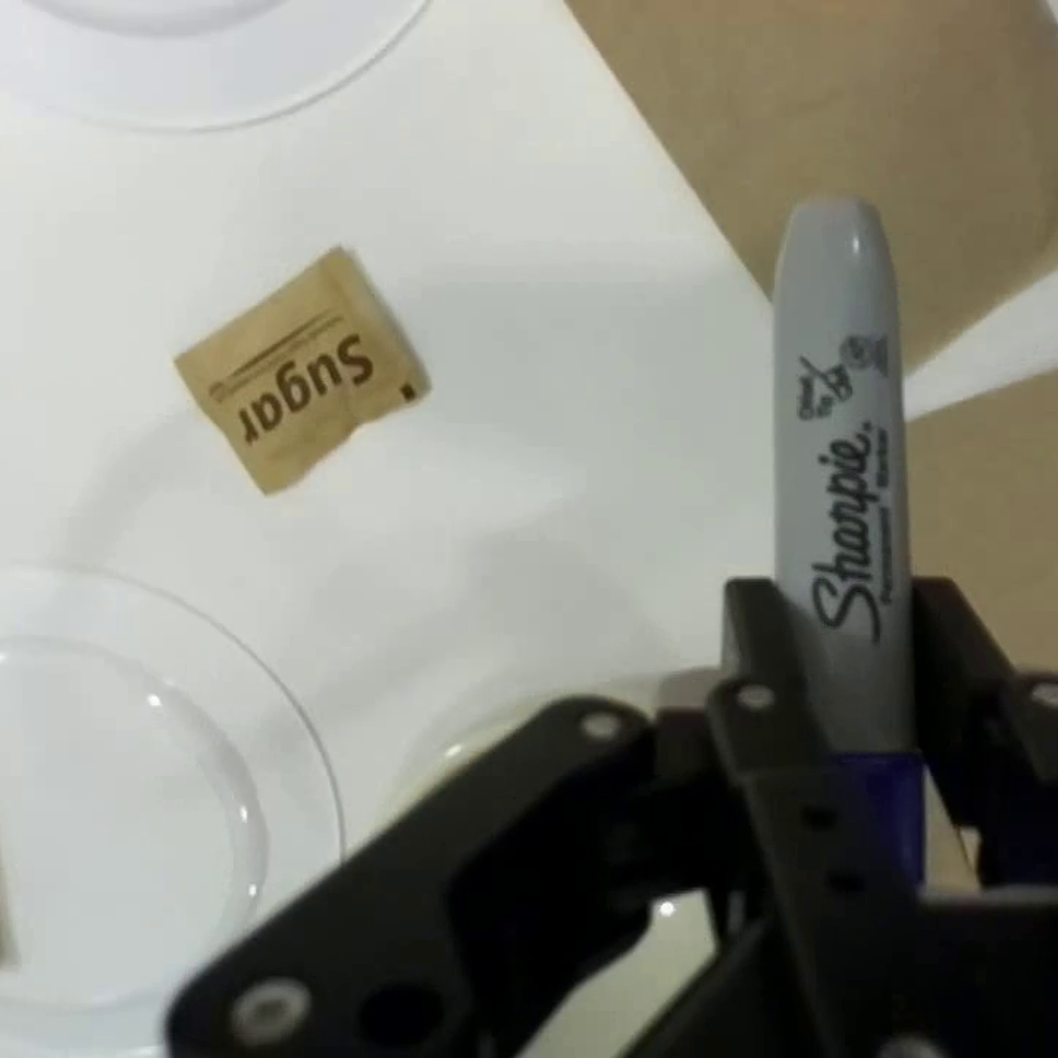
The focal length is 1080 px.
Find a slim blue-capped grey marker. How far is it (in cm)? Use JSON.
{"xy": [845, 575], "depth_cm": 16.8}
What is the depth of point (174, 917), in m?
0.377
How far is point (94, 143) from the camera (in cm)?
30.5
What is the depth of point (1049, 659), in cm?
35.3
